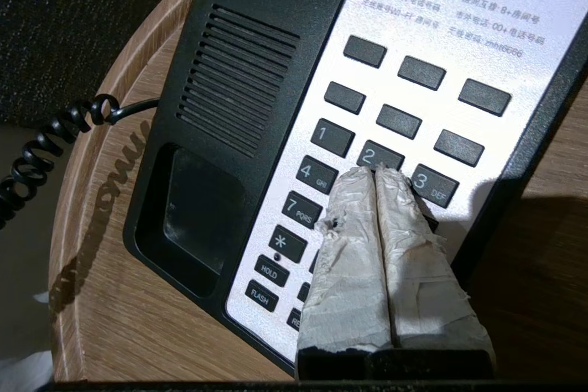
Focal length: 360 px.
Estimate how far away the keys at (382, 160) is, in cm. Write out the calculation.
Physical size ≈ 1.5 cm
Edge pixels: (362, 151), (400, 168)
Apparent size = √((400 − 362)² + (168 − 151)²) = 42 px
Depth = focal length × physical size ÷ apparent size = 360 × 1.5 ÷ 42 = 12.9 cm
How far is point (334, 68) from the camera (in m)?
0.132
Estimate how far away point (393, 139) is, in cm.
12.5
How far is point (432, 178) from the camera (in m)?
0.120
